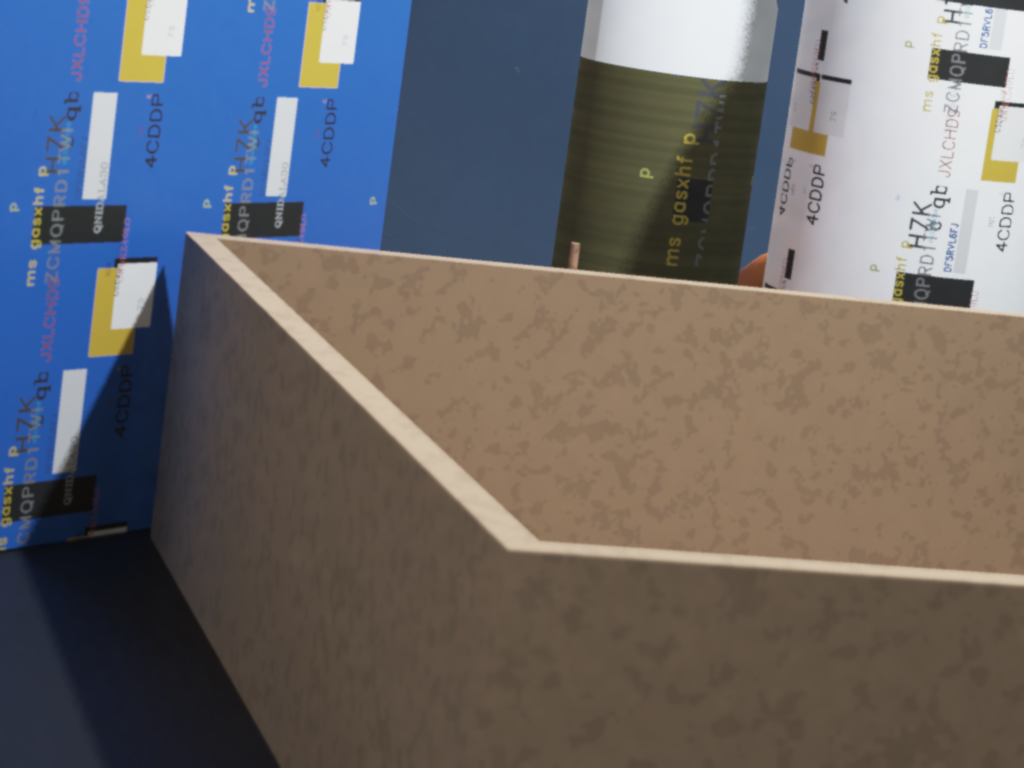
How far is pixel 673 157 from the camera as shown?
35.77 inches

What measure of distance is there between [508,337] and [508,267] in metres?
0.017

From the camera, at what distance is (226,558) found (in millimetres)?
615

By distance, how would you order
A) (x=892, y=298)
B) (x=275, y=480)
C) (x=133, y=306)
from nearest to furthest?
1. (x=275, y=480)
2. (x=133, y=306)
3. (x=892, y=298)

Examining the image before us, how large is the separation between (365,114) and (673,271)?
18.9 centimetres

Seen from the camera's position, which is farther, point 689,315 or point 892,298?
point 892,298

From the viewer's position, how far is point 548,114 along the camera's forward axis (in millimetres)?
1345

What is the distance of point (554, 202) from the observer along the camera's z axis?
1.349 meters

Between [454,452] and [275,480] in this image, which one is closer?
[275,480]

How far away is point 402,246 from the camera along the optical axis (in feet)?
4.537

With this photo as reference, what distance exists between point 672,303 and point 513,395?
0.150 ft

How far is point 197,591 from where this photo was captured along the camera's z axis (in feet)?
2.113

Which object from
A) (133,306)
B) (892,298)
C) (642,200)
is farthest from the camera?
(642,200)

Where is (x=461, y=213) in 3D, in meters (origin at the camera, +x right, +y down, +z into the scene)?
(-0.024, -0.080, 1.369)

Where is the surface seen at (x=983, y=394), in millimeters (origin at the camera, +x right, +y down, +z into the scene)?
(121, 3, 753)

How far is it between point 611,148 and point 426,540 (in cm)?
46.8

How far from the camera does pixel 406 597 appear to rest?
18.39 inches

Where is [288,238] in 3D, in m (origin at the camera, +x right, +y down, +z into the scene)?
(-0.056, -0.037, 0.736)

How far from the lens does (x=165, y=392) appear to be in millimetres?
710

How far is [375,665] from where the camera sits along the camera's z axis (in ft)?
1.585

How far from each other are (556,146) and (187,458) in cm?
69.4

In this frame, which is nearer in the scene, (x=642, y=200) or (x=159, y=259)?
(x=159, y=259)

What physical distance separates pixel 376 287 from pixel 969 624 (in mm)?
295
